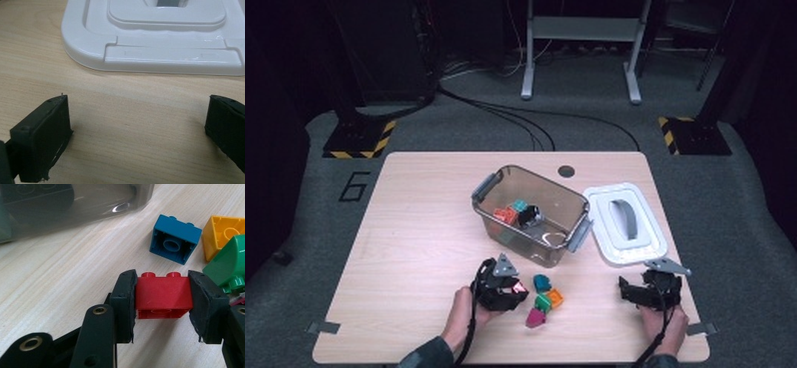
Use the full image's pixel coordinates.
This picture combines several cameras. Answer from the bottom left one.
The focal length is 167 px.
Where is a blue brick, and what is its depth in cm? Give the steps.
Pixel: (174, 237)
Edge pixels: (153, 230), (195, 247)
Span in the image = sqrt((195 - 153)**2 + (247 - 230)**2) = 45 px
Actual span ~ 3.2 cm
Distance from the camera = focal length * actual span / span in the image = 167 * 3.2 / 45 = 11.9 cm
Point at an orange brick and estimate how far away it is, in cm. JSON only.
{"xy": [224, 231], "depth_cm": 12.9}
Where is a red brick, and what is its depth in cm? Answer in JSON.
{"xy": [161, 295], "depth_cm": 8.8}
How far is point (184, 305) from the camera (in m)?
0.086
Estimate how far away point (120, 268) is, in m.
0.134
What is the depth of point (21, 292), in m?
0.120
